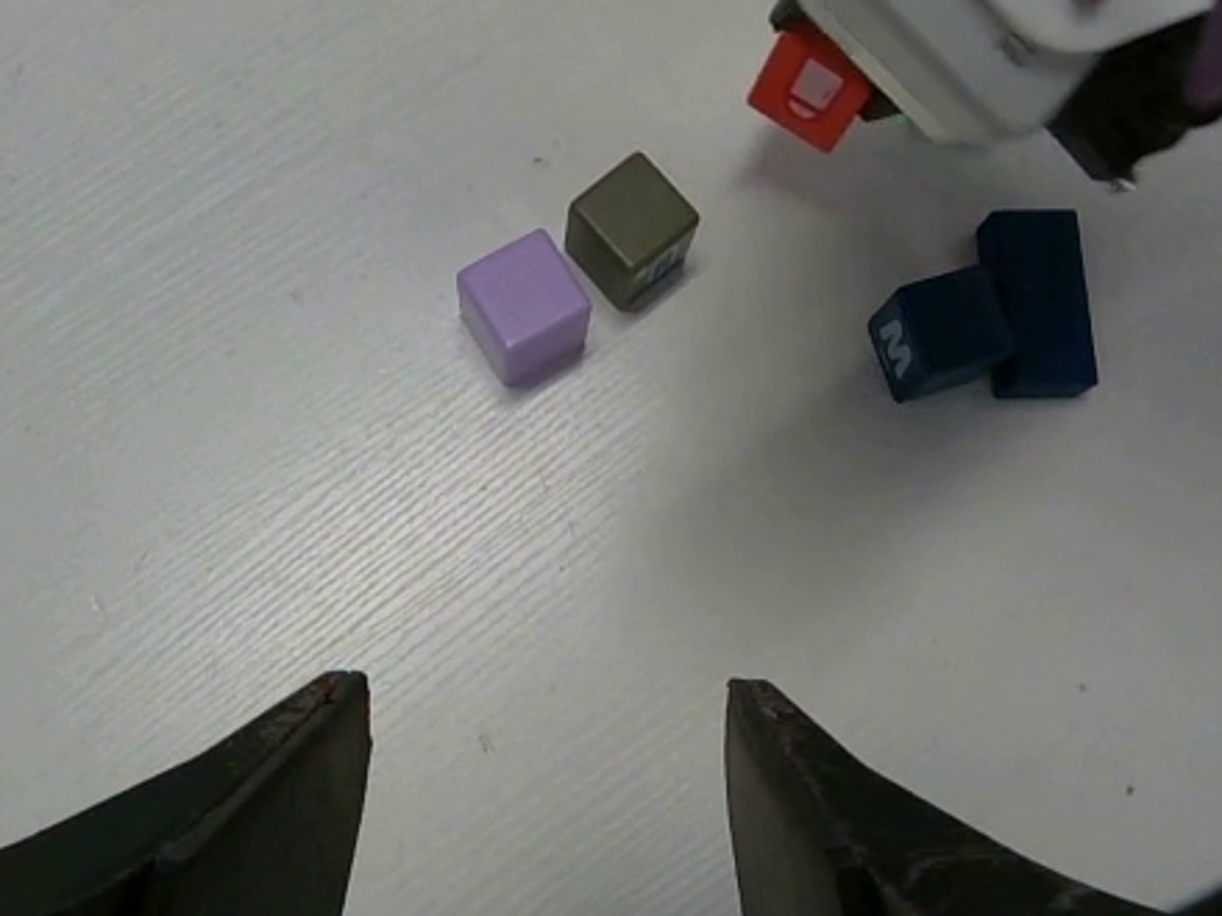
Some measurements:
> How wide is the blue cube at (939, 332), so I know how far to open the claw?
I'd estimate 37 mm.
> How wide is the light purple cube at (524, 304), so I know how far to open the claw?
I'd estimate 33 mm.
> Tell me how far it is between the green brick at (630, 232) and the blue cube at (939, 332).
Looks like 97 mm.
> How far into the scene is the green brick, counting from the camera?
324 mm.
